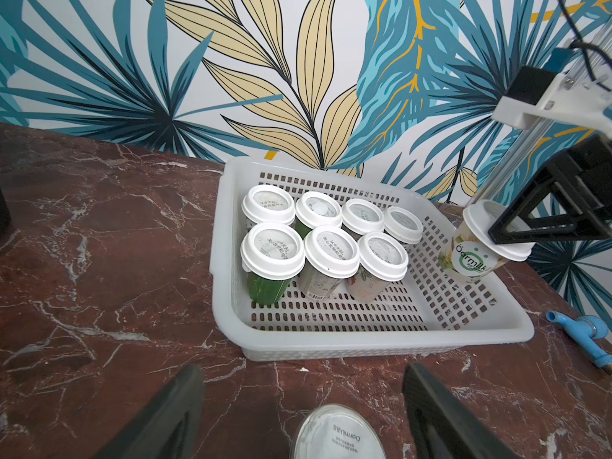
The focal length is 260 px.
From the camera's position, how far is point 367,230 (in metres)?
0.375

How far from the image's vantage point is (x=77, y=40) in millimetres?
403

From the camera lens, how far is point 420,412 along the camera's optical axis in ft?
0.273

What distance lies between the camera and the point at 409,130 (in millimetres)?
644

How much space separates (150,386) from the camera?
0.228 metres

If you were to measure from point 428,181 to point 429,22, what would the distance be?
36.9 centimetres

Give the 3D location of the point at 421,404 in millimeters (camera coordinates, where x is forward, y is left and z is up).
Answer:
(82, -36, -52)

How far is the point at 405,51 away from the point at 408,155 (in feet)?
0.761

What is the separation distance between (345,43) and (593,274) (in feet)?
2.364

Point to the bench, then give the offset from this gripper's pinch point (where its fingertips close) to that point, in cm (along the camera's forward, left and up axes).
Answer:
(95, 239), offset (22.1, 26.2, 3.9)

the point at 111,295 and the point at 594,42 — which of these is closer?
the point at 111,295

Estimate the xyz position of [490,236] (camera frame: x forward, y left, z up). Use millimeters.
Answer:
(263, -186, -7)

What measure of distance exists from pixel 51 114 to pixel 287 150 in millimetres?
440

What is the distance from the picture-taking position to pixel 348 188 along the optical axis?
1.395 feet

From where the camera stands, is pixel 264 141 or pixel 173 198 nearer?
pixel 173 198

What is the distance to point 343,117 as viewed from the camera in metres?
0.583

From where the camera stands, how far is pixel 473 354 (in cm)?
37.7

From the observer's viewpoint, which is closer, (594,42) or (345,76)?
(345,76)
